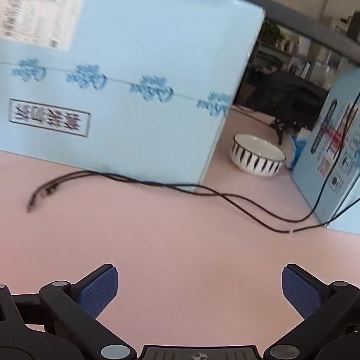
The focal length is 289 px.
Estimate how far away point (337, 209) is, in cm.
44.3
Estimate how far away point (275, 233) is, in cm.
41.1
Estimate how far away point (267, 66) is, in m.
3.43
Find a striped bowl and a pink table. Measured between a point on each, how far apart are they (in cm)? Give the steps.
Striped bowl: pixel (256, 153), depth ≈ 53.8 cm
Pink table: pixel (193, 240), depth ≈ 34.6 cm
Offset in the image plane ≈ 17.9 cm
Depth offset = 53.8 - 34.6 = 19.2 cm
Total distance = √(offset in the image plane² + depth offset²) = √(17.9² + 19.2²) = 26.2 cm
